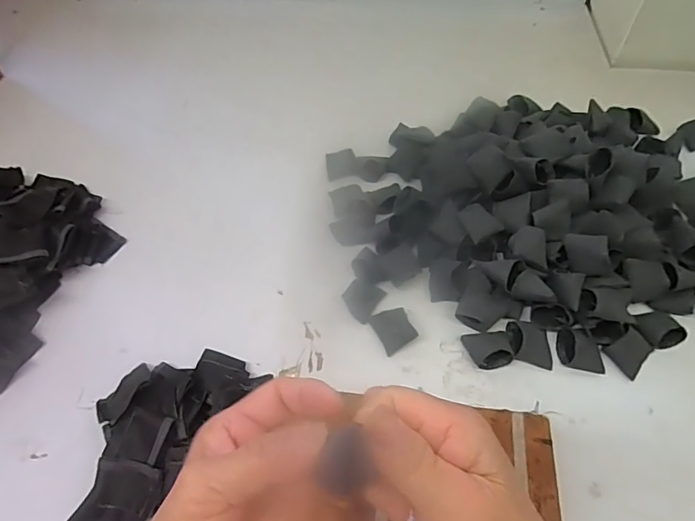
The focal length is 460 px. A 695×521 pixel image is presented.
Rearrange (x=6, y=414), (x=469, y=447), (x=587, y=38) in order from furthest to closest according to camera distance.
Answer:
(x=587, y=38) > (x=6, y=414) > (x=469, y=447)

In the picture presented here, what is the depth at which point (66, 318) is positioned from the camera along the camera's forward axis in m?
0.466

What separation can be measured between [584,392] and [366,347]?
197mm

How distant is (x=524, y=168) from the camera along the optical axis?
476 millimetres

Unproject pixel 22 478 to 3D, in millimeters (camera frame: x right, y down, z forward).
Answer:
(-275, 185, 380)

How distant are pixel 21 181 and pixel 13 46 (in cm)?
39.7

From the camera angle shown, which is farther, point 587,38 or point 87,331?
point 587,38

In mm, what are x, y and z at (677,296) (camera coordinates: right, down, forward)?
(318, 34, 460)

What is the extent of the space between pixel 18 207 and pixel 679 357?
2.217 ft

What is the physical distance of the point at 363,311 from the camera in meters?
0.462

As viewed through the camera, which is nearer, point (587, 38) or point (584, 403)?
point (584, 403)

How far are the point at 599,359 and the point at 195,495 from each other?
0.389m

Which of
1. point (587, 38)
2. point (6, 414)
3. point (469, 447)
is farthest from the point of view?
point (587, 38)

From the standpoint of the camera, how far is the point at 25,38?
76.5 cm

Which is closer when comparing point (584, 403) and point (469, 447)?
point (469, 447)

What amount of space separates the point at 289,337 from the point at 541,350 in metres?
0.239

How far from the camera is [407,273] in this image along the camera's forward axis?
48.1 cm

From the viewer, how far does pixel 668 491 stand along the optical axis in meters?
0.380

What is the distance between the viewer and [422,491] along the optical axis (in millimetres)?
185

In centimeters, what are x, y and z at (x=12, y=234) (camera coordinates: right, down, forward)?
(-34.4, -2.7, 46.0)

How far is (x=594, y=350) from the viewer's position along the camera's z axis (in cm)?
43.6

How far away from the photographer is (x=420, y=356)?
439 millimetres
